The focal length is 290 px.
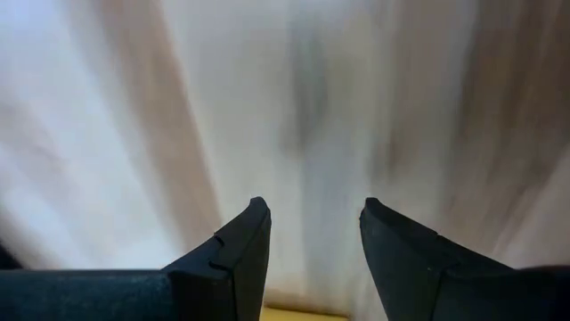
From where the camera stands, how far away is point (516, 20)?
7.3 cm

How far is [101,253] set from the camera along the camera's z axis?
0.698 feet

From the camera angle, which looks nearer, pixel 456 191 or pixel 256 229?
pixel 256 229

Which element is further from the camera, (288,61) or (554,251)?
(554,251)

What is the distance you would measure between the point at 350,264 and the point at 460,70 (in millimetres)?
105

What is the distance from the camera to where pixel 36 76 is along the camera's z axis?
12.2cm

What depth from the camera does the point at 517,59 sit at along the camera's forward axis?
3.07 inches

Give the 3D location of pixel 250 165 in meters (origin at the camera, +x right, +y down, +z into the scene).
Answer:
(-0.016, 0.001, 0.124)

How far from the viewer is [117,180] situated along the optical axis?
15.4cm

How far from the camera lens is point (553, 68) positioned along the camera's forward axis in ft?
0.254

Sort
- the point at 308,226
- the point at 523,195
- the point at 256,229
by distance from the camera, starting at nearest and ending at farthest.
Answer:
the point at 256,229
the point at 523,195
the point at 308,226

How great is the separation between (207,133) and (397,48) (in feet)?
0.254

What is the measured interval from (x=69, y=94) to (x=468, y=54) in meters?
0.152

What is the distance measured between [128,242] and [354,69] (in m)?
0.184

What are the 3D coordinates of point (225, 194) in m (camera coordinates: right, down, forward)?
(-0.030, 0.015, 0.140)

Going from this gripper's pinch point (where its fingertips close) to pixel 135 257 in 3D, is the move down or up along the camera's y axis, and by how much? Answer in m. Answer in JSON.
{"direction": "down", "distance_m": 0.047}

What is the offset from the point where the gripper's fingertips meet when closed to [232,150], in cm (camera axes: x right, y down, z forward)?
(-3.3, -2.5, 1.2)

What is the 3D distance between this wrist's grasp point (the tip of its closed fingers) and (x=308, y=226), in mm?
32

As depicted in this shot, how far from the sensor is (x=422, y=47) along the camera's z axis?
0.082 meters

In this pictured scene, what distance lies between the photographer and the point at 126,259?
20.8cm

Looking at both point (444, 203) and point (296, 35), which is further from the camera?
point (444, 203)

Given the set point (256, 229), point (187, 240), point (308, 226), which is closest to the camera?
point (256, 229)

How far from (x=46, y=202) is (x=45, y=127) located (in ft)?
0.239

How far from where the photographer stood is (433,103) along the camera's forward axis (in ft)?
0.297

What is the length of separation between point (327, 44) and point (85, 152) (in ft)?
0.435

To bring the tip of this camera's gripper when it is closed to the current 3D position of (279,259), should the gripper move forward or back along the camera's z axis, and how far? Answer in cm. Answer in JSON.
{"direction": "forward", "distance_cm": 5.2}

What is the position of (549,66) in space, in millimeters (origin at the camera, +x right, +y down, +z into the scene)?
(71, -26, 77)
